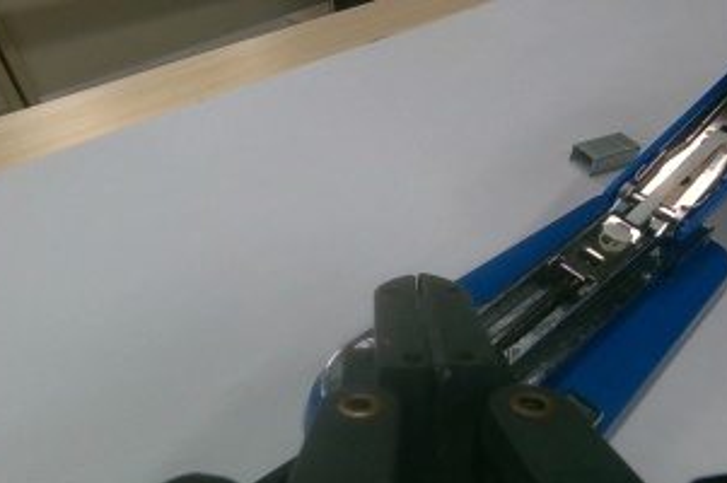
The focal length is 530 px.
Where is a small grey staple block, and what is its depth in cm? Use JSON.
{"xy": [605, 153], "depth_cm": 20.4}
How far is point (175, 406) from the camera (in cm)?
13.5
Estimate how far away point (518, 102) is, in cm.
24.7
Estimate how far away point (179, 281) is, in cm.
16.7
